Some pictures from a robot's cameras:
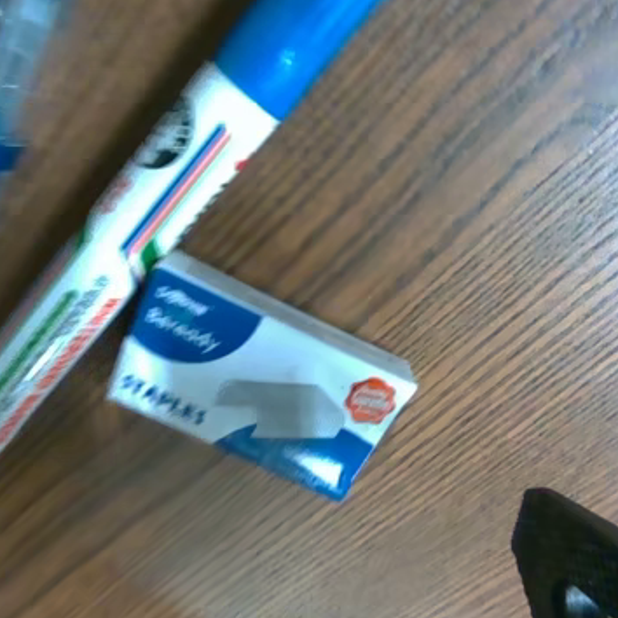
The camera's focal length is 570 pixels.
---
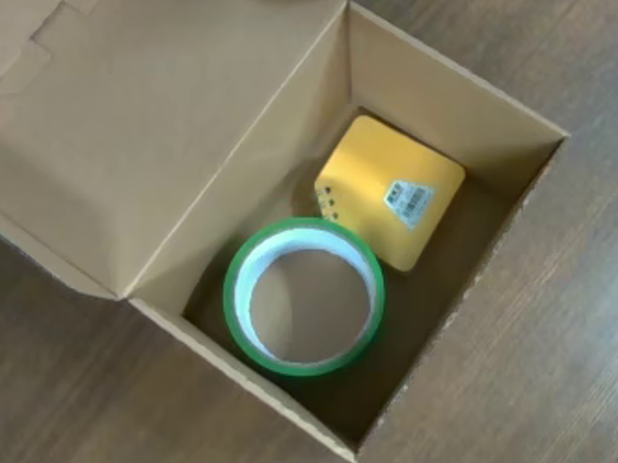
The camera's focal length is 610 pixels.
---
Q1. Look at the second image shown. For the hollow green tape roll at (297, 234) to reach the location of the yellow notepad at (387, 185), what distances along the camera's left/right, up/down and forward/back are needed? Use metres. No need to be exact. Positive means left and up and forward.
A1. [-0.05, 0.03, 0.03]

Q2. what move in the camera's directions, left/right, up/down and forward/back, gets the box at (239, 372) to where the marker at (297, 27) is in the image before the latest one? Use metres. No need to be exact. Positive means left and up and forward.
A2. [-0.01, 0.05, -0.02]

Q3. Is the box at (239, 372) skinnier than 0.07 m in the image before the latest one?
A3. yes

